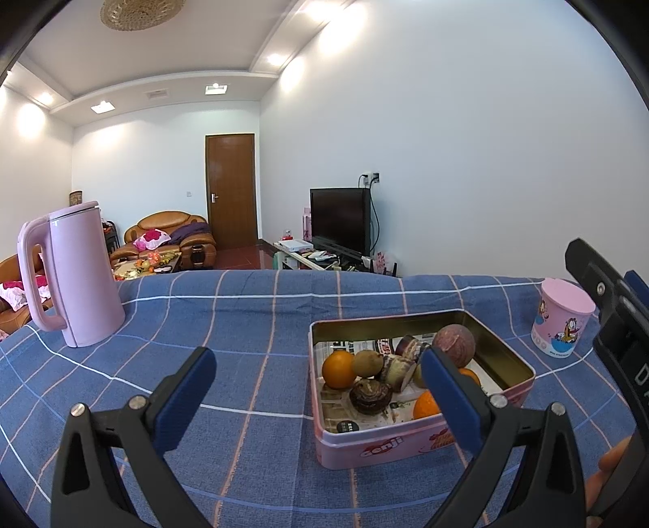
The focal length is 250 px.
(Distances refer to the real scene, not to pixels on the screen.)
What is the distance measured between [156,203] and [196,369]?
4.44 metres

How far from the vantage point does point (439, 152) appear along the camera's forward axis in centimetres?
108.9

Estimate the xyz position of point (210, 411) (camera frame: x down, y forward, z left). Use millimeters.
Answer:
(125, 193, 100)

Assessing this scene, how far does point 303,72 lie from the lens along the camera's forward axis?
2.18m

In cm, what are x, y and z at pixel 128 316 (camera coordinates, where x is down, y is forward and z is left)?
(7.0, 35.3, 34.4)

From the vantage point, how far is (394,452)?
141mm

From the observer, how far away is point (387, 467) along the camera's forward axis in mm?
143

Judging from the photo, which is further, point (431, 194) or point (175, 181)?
point (175, 181)

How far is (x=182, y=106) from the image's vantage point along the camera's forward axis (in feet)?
10.21

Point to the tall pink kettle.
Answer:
[71, 276]

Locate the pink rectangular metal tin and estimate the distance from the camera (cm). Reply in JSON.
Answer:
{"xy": [410, 441], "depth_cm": 13.8}

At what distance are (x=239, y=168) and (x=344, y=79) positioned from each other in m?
2.86

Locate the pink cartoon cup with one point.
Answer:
[562, 321]

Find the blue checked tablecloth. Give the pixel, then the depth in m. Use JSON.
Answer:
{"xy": [252, 321], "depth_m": 0.328}

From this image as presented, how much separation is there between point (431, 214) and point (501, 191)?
0.45 meters

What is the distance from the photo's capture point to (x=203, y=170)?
3669mm

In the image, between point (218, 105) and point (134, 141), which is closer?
point (134, 141)

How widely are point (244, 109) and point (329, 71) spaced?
2633 millimetres

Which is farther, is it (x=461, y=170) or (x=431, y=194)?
(x=431, y=194)

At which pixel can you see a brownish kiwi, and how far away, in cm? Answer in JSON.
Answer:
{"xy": [367, 362], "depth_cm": 21.2}

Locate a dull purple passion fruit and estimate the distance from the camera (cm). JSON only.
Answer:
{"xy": [454, 346], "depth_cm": 20.1}

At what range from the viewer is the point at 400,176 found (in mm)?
1387

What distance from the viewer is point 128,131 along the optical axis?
9.098ft
